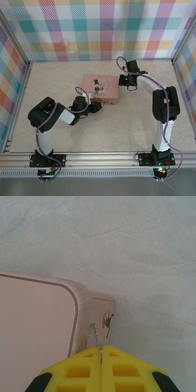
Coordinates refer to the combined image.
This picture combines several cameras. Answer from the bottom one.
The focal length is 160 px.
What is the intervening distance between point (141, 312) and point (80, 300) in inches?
3.26

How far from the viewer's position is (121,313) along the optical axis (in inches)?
6.36

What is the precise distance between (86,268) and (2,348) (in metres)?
0.109

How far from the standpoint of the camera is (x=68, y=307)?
3.65 inches

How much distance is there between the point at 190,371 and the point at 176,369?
0.44 inches

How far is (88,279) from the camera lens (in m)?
0.176

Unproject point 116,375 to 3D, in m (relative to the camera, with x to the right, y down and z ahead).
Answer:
(0.008, 0.037, 0.073)

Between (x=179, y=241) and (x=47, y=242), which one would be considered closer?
(x=179, y=241)

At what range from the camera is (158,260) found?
0.505ft

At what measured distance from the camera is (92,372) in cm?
6.4

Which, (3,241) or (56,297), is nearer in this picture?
(56,297)

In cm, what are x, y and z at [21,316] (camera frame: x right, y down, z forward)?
(-4.9, 1.5, 10.3)

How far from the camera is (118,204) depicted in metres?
0.171

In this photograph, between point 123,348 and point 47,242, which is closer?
point 123,348

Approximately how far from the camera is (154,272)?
6.07 inches

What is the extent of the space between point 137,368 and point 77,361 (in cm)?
2.7

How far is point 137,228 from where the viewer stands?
16.2 cm

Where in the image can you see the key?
(95, 335)
